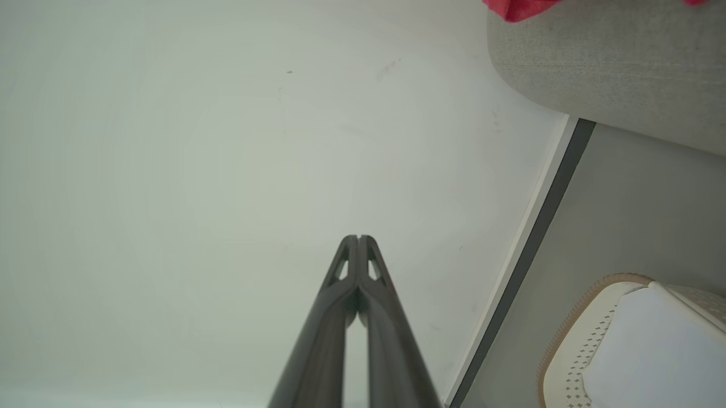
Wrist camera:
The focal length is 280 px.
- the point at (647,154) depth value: 0.441 m.
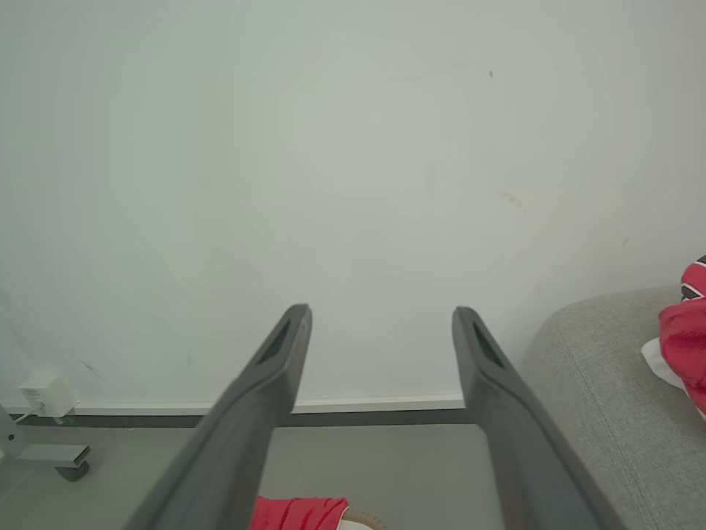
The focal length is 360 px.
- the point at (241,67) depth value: 0.515 m.
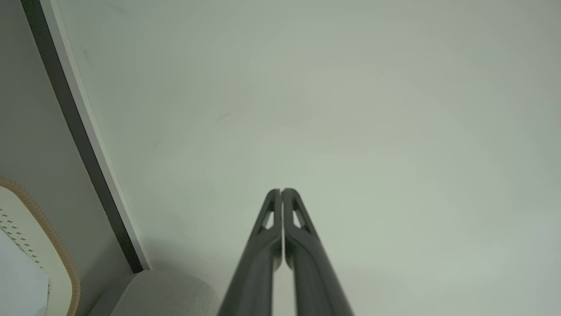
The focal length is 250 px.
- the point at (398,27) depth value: 0.481 m.
